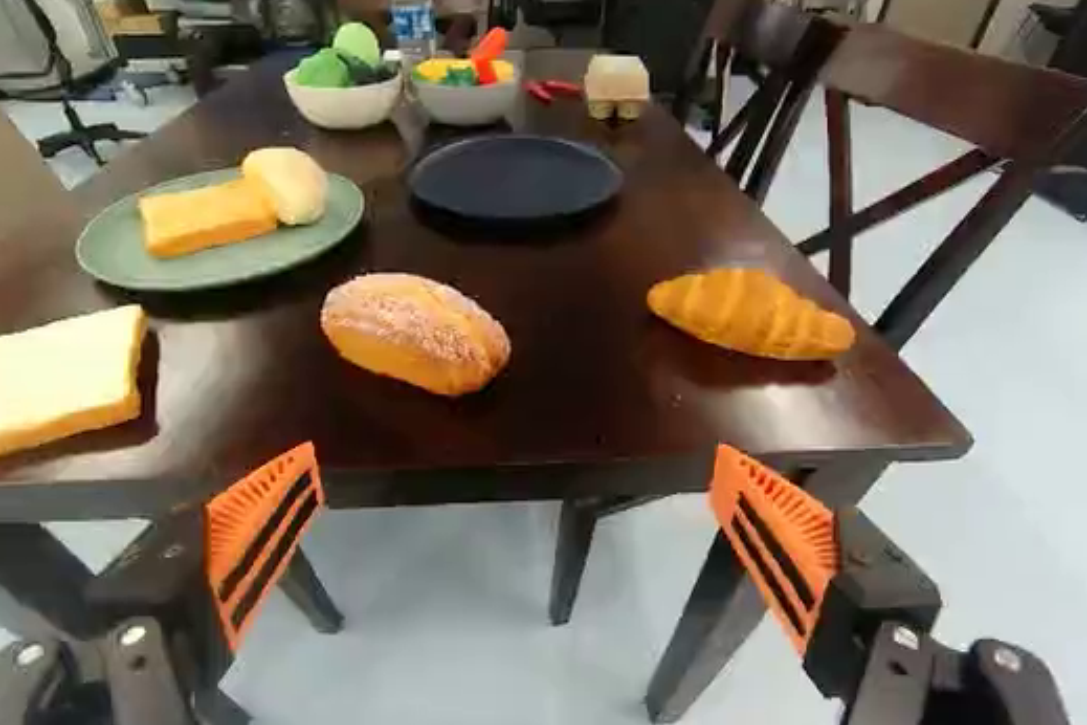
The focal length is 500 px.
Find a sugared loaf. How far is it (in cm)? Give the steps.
Location: (417, 334)
Edge pixels: (326, 301), (507, 361)
Span in pixels = √((507 − 326)² + (361 − 301)²) = 191 px
True span ≈ 12.4 cm
Depth = focal length × true span ÷ span in pixels = 500 × 12.4 ÷ 191 = 32.5 cm
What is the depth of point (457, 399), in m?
0.327
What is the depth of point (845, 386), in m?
0.340
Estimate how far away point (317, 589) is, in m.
0.776
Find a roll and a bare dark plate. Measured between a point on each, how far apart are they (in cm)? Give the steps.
Roll: at (285, 183), depth ≈ 46.9 cm
Bare dark plate: at (516, 174), depth ≈ 60.5 cm
Difference across the image ≈ 22.4 cm
Depth difference = 60.5 − 46.9 = 13.6 cm
Straight-line distance = √(difference across the image² + depth difference²) = √(22.4² + 13.6²) = 26.2 cm
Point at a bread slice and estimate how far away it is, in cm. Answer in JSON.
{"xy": [38, 388], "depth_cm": 29.8}
